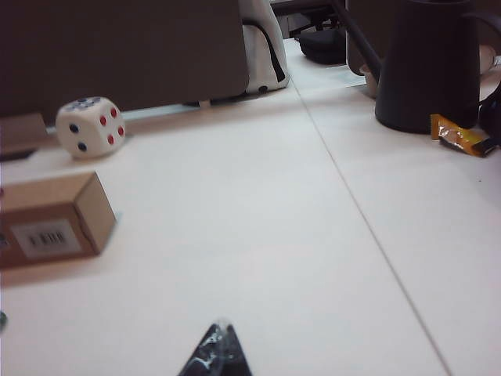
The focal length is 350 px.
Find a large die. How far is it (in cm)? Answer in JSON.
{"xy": [90, 126], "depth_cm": 57.6}
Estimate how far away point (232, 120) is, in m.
0.676
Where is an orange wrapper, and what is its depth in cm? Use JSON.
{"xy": [462, 135], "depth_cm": 45.5}
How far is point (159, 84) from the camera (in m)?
0.718
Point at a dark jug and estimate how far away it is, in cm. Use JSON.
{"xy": [434, 66], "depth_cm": 46.8}
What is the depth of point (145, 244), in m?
0.381
